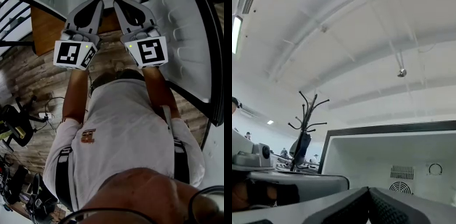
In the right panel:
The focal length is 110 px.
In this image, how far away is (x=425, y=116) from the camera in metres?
3.61

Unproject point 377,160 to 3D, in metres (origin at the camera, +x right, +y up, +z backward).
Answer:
(0.133, -0.198, -0.403)

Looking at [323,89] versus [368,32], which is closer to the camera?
[368,32]

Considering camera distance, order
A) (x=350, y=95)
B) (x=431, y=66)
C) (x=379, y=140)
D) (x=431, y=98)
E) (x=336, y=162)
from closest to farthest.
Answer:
(x=379, y=140) → (x=336, y=162) → (x=431, y=66) → (x=431, y=98) → (x=350, y=95)

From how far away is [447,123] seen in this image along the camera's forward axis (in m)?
0.15

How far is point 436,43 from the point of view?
5.960 feet

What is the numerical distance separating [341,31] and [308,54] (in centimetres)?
124.6

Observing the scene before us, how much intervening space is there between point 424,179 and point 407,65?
10.204 ft

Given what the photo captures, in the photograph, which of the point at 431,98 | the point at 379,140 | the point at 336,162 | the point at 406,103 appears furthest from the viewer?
the point at 406,103

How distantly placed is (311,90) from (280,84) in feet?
4.42

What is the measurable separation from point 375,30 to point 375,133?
285.0cm

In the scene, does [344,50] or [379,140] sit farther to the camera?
[344,50]

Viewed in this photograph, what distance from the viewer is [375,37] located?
2.37 m

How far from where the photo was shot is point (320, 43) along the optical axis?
9.462 ft

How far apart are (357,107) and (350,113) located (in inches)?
25.86

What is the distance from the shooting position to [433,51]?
6.492 ft

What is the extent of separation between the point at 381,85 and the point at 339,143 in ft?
11.41

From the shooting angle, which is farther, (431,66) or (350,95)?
(350,95)

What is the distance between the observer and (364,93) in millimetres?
3935

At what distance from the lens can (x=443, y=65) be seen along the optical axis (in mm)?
2090

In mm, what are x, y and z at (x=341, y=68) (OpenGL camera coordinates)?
(-116, 1358, -3435)

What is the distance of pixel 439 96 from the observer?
107.91 inches

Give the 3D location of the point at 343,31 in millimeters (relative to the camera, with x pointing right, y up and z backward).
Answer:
(-90, 1963, -2477)
